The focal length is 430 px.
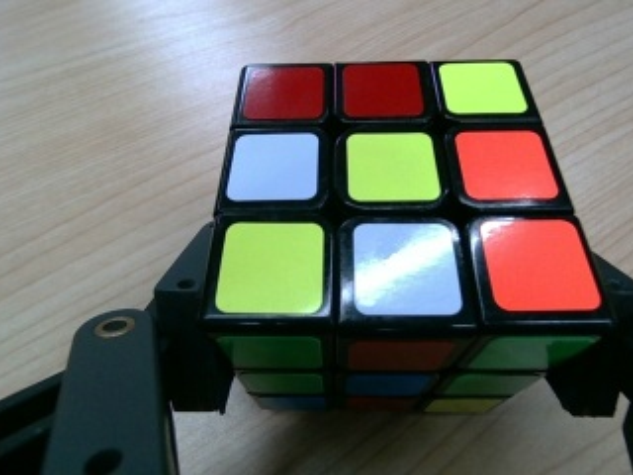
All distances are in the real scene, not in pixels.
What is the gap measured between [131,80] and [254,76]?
0.409ft

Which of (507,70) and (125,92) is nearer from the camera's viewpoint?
(507,70)

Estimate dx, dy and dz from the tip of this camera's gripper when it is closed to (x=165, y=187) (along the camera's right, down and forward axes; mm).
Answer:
(-66, -19, 38)

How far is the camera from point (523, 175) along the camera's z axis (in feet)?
0.221

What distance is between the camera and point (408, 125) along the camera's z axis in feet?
0.244

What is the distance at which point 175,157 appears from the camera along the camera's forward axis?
15.6 cm

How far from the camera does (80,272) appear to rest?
5.24 inches

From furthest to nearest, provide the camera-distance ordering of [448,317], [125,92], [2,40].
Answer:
[2,40], [125,92], [448,317]

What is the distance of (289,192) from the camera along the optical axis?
6.9 cm

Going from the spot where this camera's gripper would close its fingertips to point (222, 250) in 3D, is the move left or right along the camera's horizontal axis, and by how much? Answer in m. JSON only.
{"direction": "left", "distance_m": 0.028}

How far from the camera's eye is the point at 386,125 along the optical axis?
0.075 metres

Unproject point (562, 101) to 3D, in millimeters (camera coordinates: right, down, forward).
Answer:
(93, -51, 158)

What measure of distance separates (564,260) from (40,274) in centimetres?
14.1

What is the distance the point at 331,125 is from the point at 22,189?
130 millimetres

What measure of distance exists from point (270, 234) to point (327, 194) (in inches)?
0.44

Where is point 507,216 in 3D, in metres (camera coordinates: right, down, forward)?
(0.029, -0.003, 0.064)

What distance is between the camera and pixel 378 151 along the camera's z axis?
0.236 feet

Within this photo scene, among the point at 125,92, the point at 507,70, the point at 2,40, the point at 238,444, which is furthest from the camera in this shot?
the point at 2,40

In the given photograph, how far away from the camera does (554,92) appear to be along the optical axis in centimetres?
16.1

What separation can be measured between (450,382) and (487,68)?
0.193 feet

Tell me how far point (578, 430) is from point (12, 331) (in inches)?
5.97

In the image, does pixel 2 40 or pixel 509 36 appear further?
pixel 2 40

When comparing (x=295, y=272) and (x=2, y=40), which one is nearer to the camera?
(x=295, y=272)

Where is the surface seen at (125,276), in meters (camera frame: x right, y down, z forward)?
(-0.057, 0.012, 0.131)

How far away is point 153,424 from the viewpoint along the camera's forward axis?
0.050 meters

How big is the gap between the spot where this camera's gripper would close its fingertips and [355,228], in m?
0.047

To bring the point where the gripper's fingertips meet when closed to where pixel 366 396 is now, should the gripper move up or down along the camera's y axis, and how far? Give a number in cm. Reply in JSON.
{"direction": "down", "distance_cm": 2.9}
